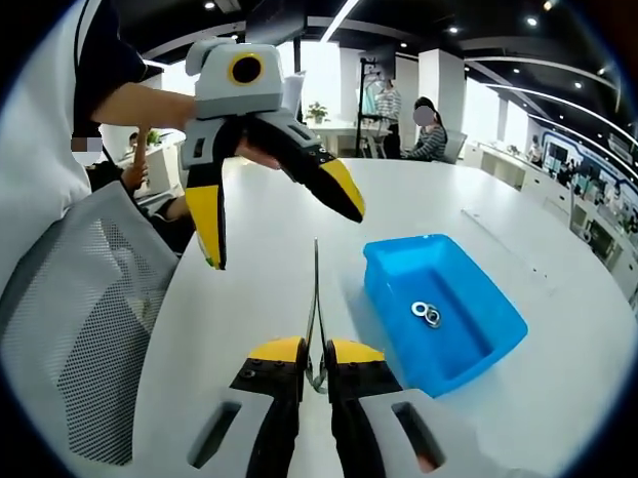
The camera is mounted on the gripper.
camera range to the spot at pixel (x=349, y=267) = 27.5 cm.
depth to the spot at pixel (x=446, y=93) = 291.5 cm.
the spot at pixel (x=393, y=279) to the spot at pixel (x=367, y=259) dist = 5.6 cm.
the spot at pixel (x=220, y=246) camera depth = 11.1 cm.
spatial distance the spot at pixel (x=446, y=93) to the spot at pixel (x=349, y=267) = 455.1 cm.
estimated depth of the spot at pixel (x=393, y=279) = 24.8 cm.
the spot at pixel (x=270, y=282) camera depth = 25.0 cm.
